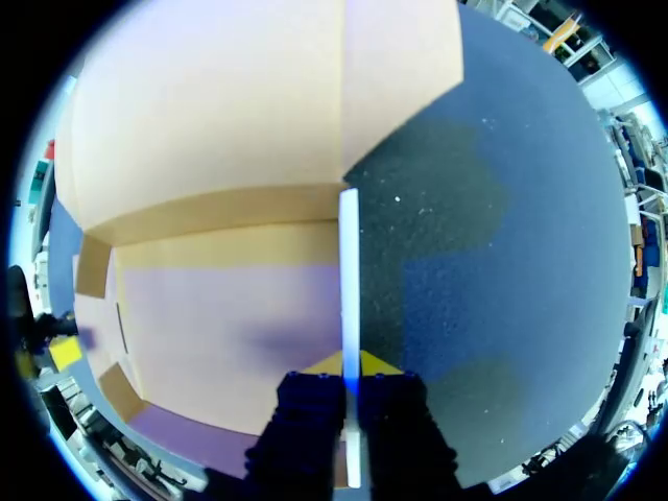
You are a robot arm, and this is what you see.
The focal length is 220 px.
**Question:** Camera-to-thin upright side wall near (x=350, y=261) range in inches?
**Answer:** In camera coordinates, the thin upright side wall near (x=350, y=261) has a depth of 2.9 in.

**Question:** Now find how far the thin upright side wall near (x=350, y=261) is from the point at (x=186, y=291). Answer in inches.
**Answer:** The vector from the point at (x=186, y=291) to the thin upright side wall near (x=350, y=261) has a length of 4.1 in.

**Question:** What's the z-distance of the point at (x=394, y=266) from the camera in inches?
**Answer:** Relative to the camera, the point at (x=394, y=266) sits at a depth of 4.3 in.

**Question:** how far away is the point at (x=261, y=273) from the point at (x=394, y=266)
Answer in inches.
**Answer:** The point at (x=261, y=273) lies at a distance from the point at (x=394, y=266) of about 2.7 in.

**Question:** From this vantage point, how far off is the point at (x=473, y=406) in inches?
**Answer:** The estimated depth of the point at (x=473, y=406) from the camera is 4.5 in.

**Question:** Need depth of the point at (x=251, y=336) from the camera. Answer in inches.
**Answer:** The picture puts the point at (x=251, y=336) at a depth of 4.2 in.

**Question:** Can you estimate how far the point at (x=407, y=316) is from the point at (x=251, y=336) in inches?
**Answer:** The distance from the point at (x=251, y=336) to the point at (x=407, y=316) is 3.3 in.

